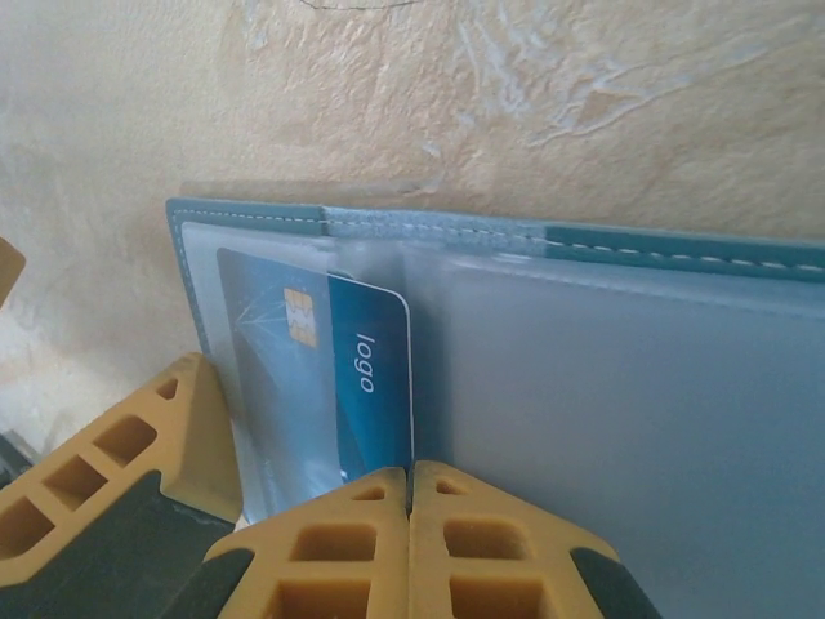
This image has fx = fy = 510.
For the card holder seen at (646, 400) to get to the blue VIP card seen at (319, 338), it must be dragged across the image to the left.
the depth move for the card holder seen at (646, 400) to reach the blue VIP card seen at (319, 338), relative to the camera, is farther
